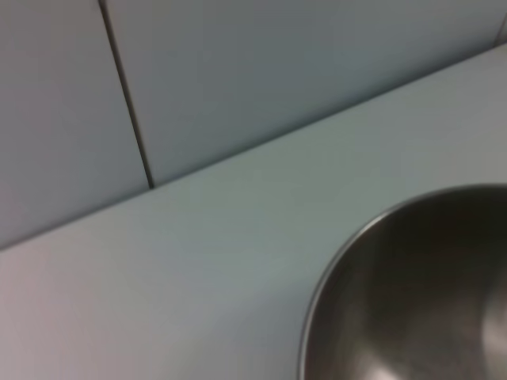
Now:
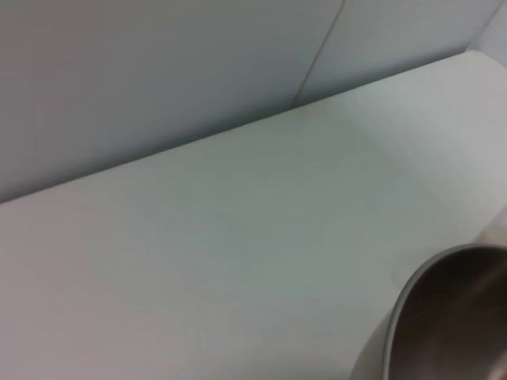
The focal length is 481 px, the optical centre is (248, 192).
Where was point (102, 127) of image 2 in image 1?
[316, 80]
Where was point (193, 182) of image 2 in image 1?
[396, 120]
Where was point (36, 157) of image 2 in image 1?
[269, 111]
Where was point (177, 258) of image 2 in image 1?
[391, 181]
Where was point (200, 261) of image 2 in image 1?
[412, 182]
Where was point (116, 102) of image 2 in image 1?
[327, 56]
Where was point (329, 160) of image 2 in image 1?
out of view
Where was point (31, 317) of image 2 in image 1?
[282, 224]
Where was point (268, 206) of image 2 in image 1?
[473, 134]
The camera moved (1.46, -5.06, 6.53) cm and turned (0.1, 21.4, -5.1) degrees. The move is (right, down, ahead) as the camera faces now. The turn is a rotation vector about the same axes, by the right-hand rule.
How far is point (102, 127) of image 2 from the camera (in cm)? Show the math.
In image 1: (316, 80)
Lens distortion: small
Corrected for the turn = (316, 80) rotated by (-0.1, -21.4, 5.1) degrees = (144, 78)
Shift in y = 78 - 127 = -49 px
Pixels from centre = 78 - 192 = -114 px
Depth = (focal length × move down - pixels from centre × move ahead) / shift = (481 × (-5.06) - (-114) × 6.53) / (-49) = (-2433.86 - (-744.42)) / (-49) = -1689.44 / (-49) = 34.5 cm
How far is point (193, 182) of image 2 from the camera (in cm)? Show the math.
In image 1: (396, 120)
Lens distortion: small
Corrected for the turn = (396, 120) rotated by (-0.1, -21.4, 5.1) degrees = (218, 129)
Shift in y = 129 - 182 = -53 px
Pixels from centre = 129 - 192 = -63 px
Depth = (focal length × move down - pixels from centre × move ahead) / shift = (481 × (-5.06) - (-63) × 6.53) / (-53) = (-2433.86 - (-411.39)) / (-53) = -2022.47 / (-53) = 38.2 cm
